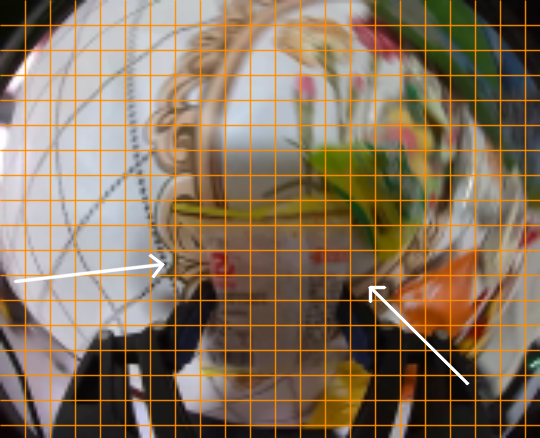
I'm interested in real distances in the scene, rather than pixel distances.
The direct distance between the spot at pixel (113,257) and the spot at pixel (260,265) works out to 8.8 cm.
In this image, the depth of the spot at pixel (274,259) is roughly 9.5 cm.
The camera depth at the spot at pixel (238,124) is 8.7 cm.
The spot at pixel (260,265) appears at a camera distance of 9.6 cm.
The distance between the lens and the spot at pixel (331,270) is 9.3 cm.
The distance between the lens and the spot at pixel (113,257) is 9.5 cm.
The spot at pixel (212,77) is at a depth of 7.9 cm.
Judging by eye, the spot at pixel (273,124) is 8.9 cm from the camera.
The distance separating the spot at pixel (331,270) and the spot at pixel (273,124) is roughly 7.4 cm.
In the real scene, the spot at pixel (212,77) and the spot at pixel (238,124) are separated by 3.0 cm, point to point.
